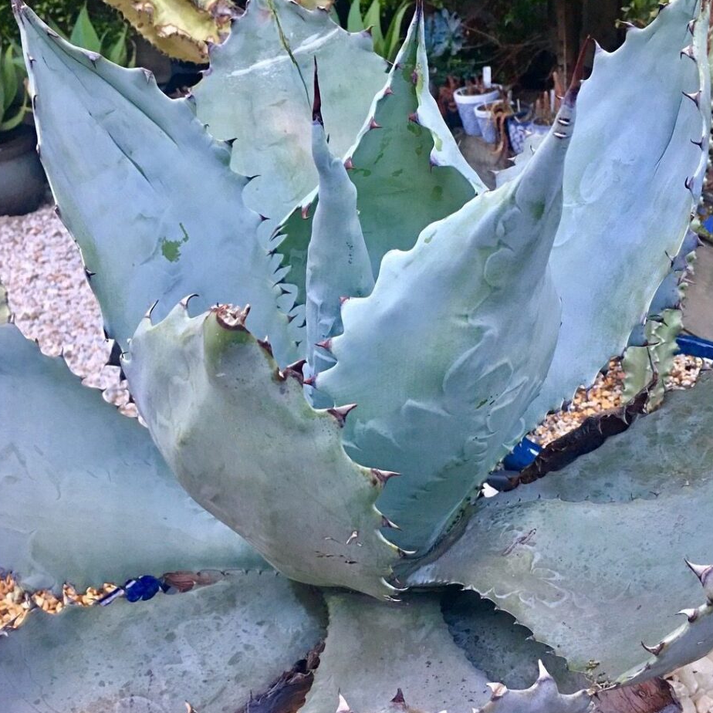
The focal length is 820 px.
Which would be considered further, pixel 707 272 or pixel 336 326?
pixel 707 272

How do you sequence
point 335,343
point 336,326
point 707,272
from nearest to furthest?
point 335,343 → point 336,326 → point 707,272

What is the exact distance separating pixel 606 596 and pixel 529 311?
0.82 ft

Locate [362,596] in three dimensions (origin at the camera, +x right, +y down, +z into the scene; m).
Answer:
(0.01, 0.23, 0.79)

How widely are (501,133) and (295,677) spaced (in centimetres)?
259

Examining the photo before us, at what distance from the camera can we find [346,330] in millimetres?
672

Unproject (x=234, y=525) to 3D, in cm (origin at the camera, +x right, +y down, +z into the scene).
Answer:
(-10, 14, 68)

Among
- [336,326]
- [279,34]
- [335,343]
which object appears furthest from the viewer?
[279,34]

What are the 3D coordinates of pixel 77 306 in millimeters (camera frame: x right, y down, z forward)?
(-929, -166, 2745)

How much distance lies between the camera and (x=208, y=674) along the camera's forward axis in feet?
2.50

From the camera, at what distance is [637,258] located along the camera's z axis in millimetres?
829

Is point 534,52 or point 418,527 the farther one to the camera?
point 534,52

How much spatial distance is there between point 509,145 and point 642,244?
2.39 m

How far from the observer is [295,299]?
0.94m

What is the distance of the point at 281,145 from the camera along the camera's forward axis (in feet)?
3.33

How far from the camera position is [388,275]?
2.16 feet

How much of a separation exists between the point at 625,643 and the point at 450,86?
3.28m

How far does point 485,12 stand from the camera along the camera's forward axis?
3.78 m

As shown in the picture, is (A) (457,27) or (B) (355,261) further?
(A) (457,27)

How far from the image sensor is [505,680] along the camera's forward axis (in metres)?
0.70

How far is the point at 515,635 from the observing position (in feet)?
2.43

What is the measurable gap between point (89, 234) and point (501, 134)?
2513 millimetres

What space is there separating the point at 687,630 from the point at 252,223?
573 millimetres
